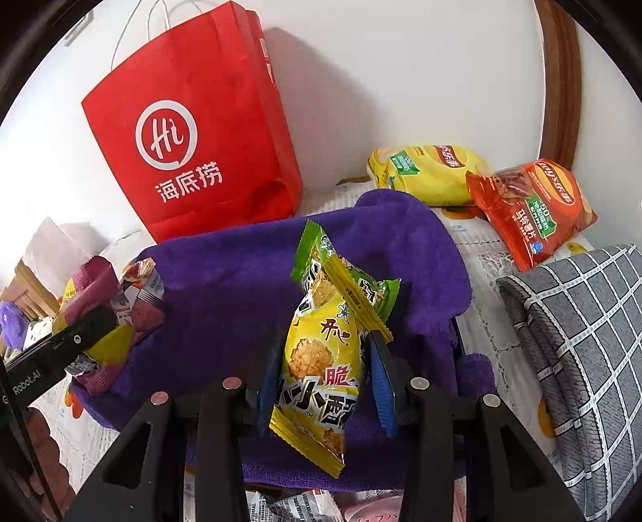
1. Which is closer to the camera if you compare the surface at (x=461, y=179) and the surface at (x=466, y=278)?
The surface at (x=466, y=278), by the look of it.
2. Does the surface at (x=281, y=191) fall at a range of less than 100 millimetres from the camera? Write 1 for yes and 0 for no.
0
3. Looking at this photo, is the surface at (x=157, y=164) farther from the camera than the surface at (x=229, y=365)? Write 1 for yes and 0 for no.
1
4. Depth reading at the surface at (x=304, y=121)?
301 millimetres.
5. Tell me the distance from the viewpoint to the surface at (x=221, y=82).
Its depth is about 164 millimetres.
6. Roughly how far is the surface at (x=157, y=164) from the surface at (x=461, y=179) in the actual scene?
Roughly 353 millimetres in a straight line.
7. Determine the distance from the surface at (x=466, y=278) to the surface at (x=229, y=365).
Around 175 millimetres.
